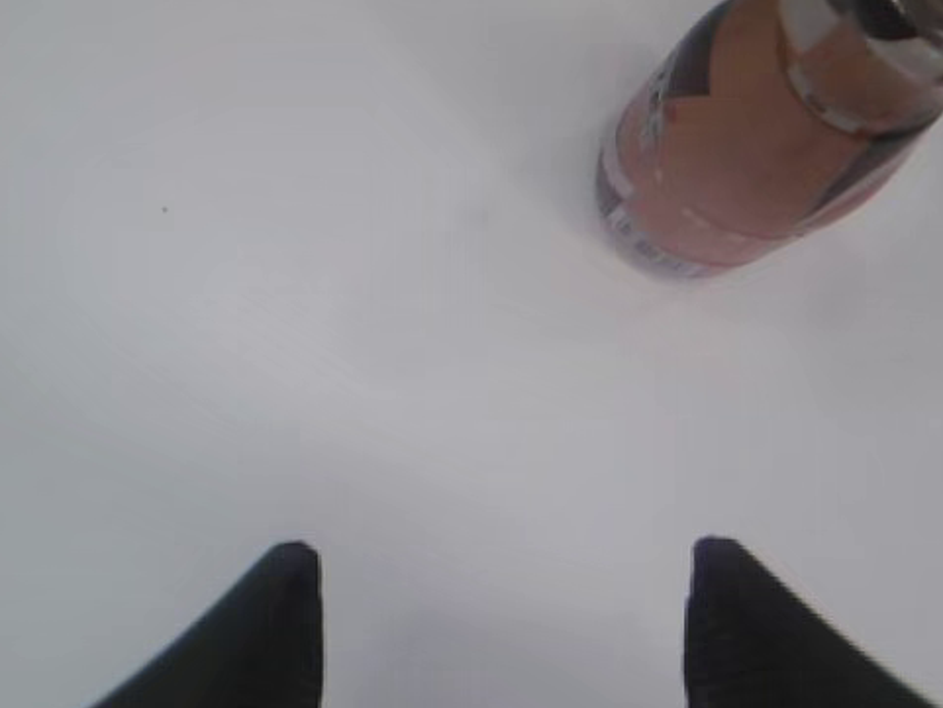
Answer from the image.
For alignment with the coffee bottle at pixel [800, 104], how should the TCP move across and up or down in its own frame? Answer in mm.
The in-plane displacement from the gripper axis to the coffee bottle at pixel [800, 104] amounts to 56 mm to the right and 52 mm up.
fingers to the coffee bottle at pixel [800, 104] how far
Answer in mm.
The coffee bottle at pixel [800, 104] is 116 mm away.
